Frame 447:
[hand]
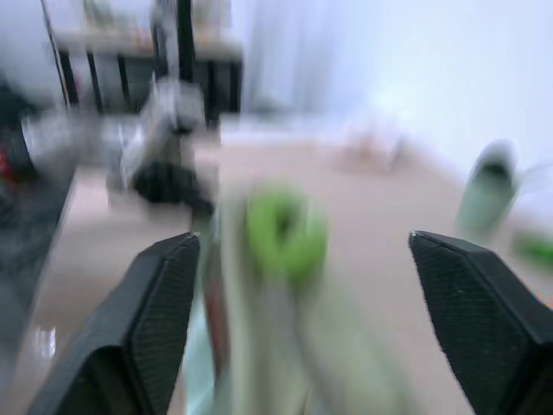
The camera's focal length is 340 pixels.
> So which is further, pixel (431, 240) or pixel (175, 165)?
Pixel (175, 165)
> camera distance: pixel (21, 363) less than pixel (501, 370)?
No
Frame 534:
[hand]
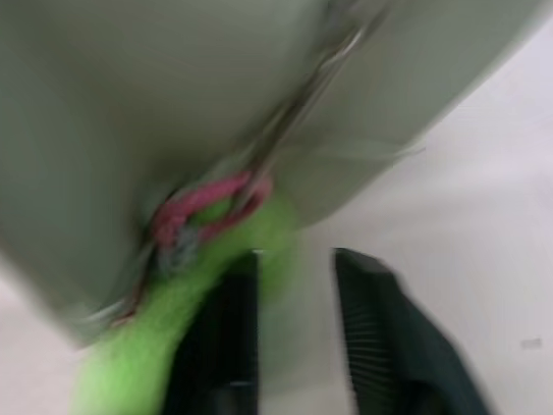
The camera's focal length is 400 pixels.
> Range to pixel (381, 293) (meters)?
Approx. 0.076 m
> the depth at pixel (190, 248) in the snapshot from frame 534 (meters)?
Approx. 0.083 m
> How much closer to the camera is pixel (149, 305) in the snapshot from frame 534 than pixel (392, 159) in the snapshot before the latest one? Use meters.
0.631 m
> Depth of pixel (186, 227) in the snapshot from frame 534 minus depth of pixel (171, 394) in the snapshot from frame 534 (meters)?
Approx. 0.021 m
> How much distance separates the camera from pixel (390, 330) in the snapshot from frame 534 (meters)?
Approx. 0.069 m
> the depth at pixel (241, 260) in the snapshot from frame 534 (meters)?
Approx. 0.078 m
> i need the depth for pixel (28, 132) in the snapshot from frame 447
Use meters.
Approx. 0.346 m
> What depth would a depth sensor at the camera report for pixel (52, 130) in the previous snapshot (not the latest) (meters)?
Approx. 0.347 m
